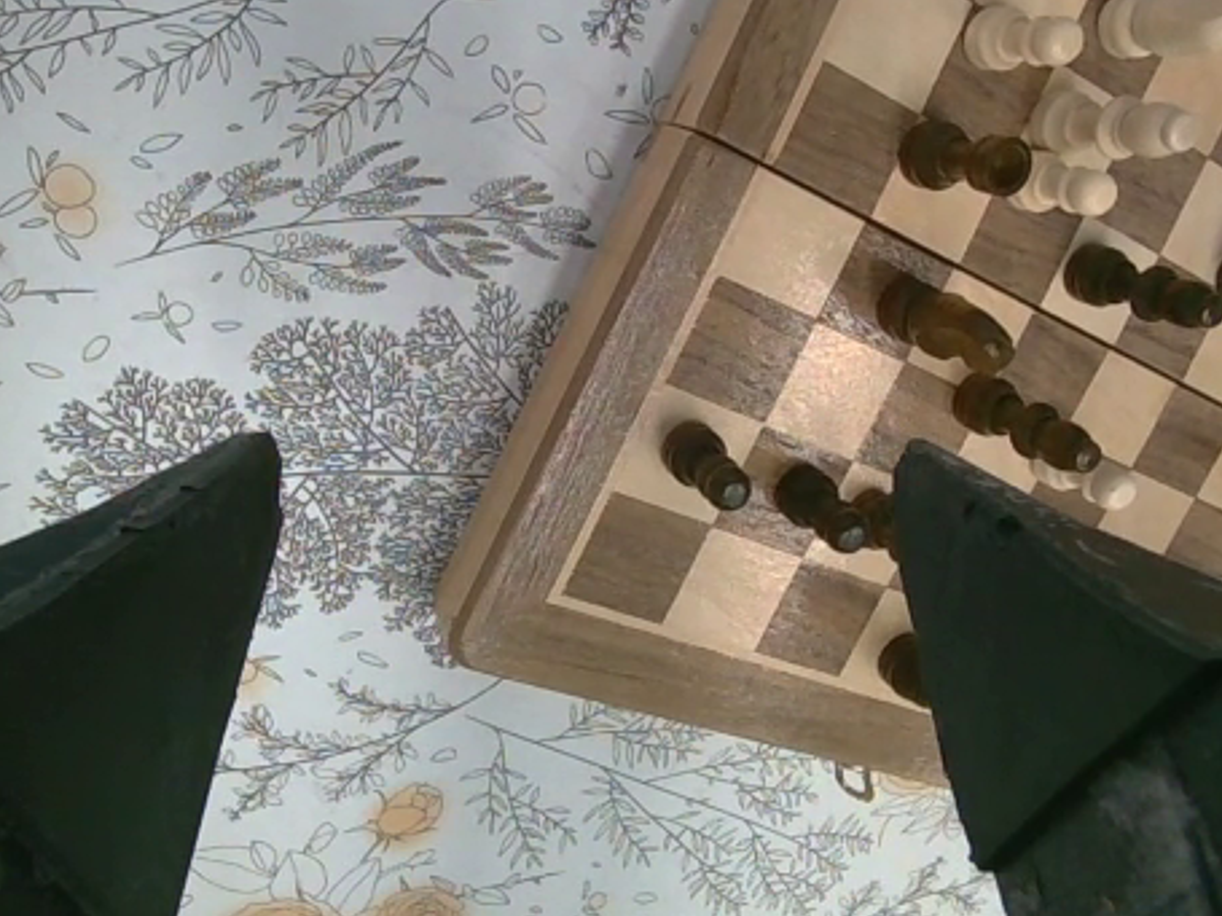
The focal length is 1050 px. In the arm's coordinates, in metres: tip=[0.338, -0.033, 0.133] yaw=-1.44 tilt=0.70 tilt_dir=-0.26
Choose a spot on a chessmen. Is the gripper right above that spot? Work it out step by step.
Chessmen: pixel (1105, 275)
Going straight down, the gripper lands at: (435, 294)
Error right in the image ≈ 0.173 m
Error up in the image ≈ 0.004 m
Image right, in the arm's axes = (cos(yaw), sin(yaw)) = (cos(-1.44), sin(-1.44)) = (0.130, -0.991)
Image up, in the arm's axes = (-sin(yaw), cos(yaw)) = (0.991, 0.130)
Move = error right × image right + error up × image up = 0.173 × (0.130, -0.991) + 0.004 × (0.991, 0.130) = (0.026, -0.171) m
Goal = tip + move = (0.338, -0.033) + (0.026, -0.171) = (0.364, -0.204) m
Length of the move = √(0.026² + (-0.171)²) = 0.173 m
Lined up (within 0.02 m)? 0.173 ≥ 0.02, so no
